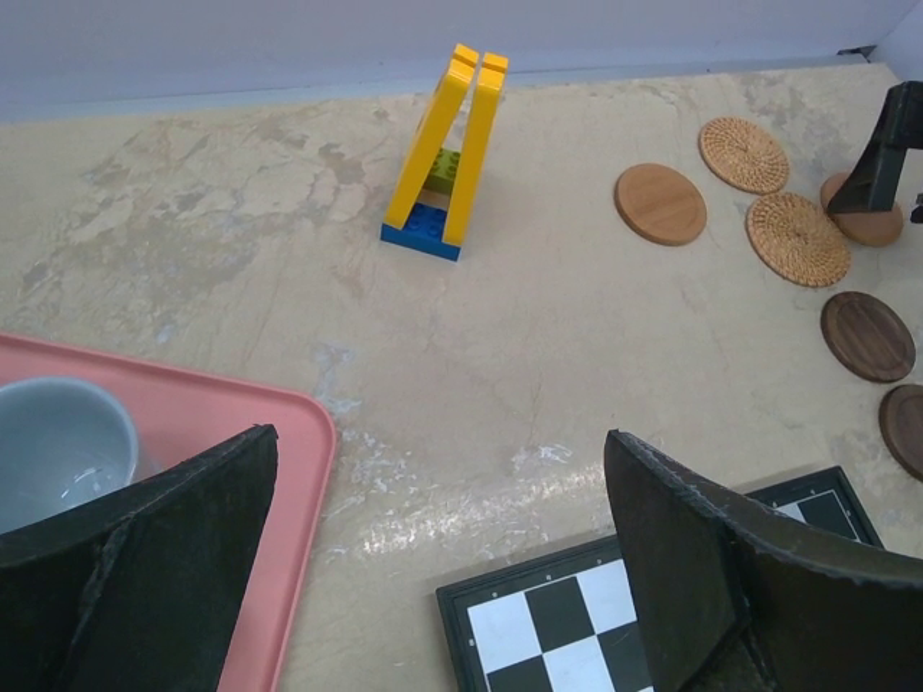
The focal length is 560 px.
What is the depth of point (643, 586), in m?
0.12
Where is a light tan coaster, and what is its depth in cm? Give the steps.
Location: (796, 238)
Endpoints: (757, 200), (838, 280)
Size in the image = √((838 − 757)² + (280 − 200)²) = 114 px
True size ≈ 10.7 cm
Distance from the camera = focal length × true size / size in the image = 560 × 10.7 / 114 = 52.6 cm
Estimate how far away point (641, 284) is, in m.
0.48
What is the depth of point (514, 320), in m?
0.44
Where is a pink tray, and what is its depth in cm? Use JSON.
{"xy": [183, 411], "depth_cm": 36.2}
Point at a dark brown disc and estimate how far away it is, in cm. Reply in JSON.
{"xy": [902, 404], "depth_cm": 47.4}
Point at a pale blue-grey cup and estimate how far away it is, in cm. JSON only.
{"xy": [68, 436], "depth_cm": 29.7}
